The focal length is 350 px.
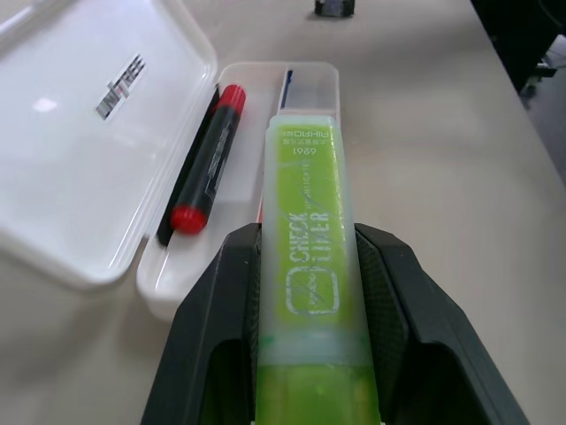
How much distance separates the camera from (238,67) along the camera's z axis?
0.258 m

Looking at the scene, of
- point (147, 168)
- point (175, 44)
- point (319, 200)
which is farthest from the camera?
point (175, 44)

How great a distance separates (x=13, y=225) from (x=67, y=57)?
8.1 centimetres

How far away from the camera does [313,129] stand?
0.366 feet

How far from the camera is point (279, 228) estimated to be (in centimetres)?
8.9

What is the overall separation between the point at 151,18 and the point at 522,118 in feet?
0.815

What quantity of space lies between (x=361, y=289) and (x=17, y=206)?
0.118 meters

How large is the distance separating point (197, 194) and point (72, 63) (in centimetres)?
7.9

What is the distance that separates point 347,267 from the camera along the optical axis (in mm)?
82

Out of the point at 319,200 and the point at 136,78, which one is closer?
the point at 319,200

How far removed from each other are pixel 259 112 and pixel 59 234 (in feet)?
0.496

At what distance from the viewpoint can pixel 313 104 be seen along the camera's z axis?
0.800ft

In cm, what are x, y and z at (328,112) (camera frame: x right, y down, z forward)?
(3.1, -6.7, 23.4)

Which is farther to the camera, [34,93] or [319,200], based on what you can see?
[34,93]

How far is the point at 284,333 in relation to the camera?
73mm

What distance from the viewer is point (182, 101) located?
0.215 metres

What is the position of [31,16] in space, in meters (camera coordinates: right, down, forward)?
(-0.101, -0.079, 0.140)

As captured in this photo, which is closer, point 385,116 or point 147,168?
point 147,168

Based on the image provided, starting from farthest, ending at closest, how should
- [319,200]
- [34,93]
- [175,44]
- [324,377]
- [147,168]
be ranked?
[175,44] > [147,168] > [34,93] > [319,200] > [324,377]

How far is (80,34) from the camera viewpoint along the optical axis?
160 millimetres

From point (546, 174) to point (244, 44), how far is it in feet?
0.847

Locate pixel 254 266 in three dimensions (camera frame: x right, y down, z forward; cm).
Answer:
(-0.6, 1.2, 7.6)

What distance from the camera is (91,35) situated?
0.543 feet
